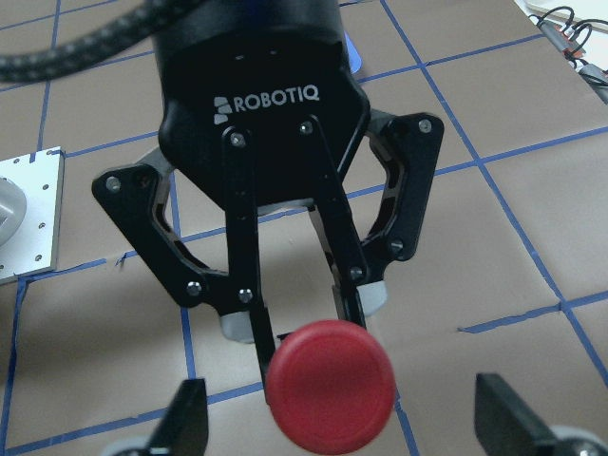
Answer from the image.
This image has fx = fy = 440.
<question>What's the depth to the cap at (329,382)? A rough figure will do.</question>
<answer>About 131 mm</answer>
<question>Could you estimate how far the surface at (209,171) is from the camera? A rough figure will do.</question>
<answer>About 165 mm</answer>
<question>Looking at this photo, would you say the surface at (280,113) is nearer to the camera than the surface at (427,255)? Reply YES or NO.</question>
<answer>YES</answer>
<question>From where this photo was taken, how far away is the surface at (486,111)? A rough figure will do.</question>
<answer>About 735 mm</answer>
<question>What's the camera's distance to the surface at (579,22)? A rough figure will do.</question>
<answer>About 854 mm</answer>
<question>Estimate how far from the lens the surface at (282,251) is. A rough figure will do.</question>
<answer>About 642 mm</answer>
